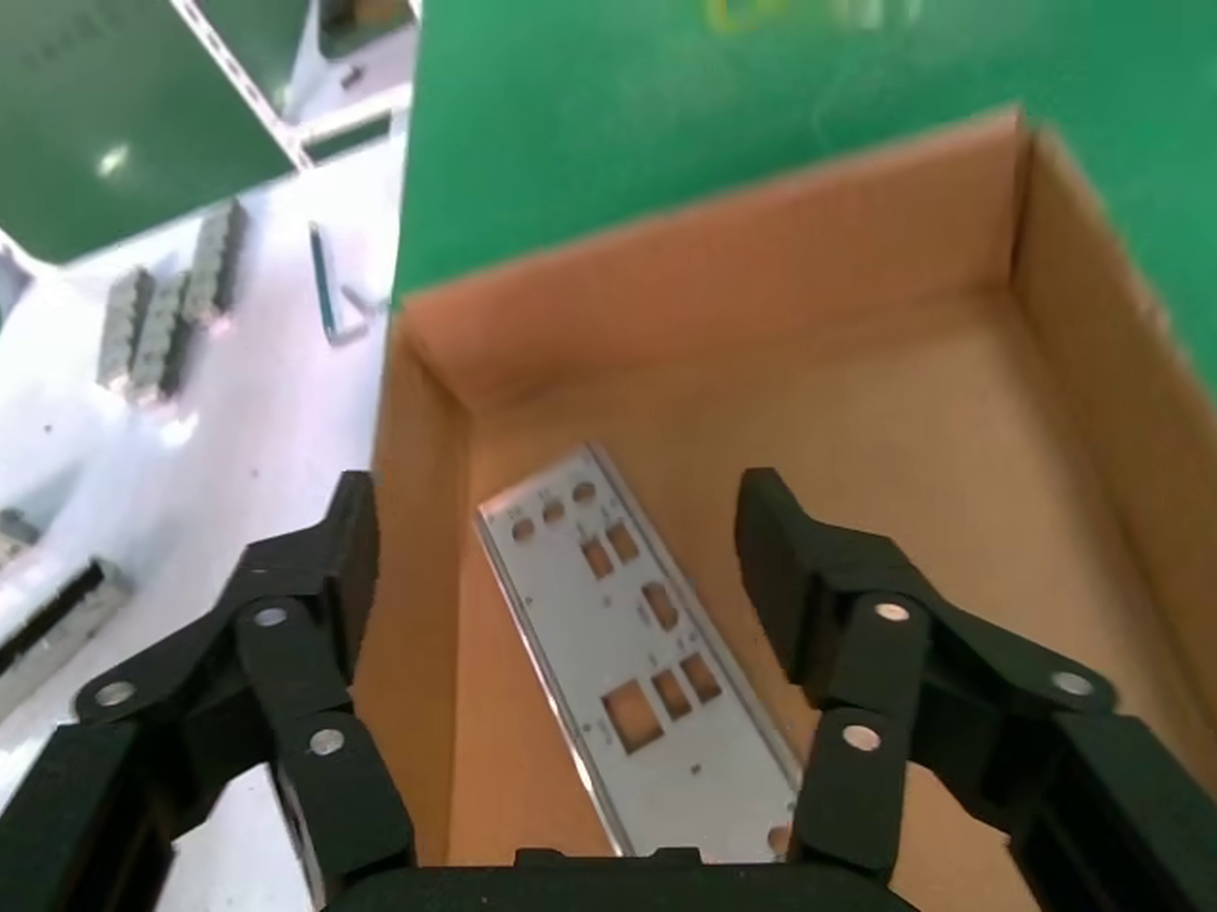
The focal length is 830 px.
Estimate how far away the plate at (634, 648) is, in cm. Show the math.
Real size: about 4.8 cm
Edges: (559, 722), (716, 632)
Apparent size = sqrt((716 - 559)^2 + (722 - 632)^2) = 181 px
Distance from the camera = focal length * real size / apparent size = 830 * 4.8 / 181 = 22.0 cm
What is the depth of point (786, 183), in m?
0.22
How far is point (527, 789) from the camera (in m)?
0.22
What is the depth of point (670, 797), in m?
0.20
